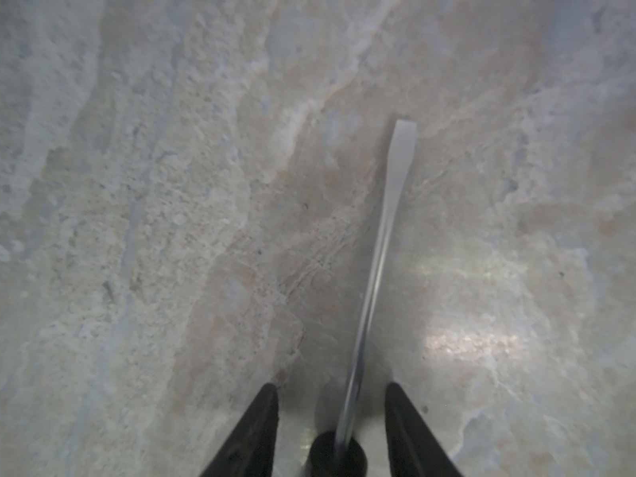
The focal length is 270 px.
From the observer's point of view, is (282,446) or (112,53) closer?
(112,53)

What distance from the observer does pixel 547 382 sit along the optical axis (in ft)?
0.28

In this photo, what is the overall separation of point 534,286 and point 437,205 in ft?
0.13

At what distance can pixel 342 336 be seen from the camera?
9.2cm

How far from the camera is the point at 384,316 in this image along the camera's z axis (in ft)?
0.29

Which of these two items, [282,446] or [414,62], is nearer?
[414,62]

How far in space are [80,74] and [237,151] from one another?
0.05 m

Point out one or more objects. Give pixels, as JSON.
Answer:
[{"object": "screwdriver", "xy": [376, 268]}]

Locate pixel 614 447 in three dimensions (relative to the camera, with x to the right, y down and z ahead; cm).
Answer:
(10.3, 6.8, 8.6)

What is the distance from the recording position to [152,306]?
0.326 ft

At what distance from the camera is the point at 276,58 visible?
77 millimetres

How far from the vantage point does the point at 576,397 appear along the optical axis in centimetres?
8.4

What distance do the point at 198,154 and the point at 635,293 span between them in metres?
0.14

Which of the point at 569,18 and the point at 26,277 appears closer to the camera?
the point at 569,18

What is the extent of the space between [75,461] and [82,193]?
0.11m

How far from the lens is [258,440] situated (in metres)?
0.07

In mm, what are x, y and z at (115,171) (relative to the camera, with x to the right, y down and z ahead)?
(-65, -20, 91)

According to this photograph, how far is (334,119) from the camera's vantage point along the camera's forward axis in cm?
7.8
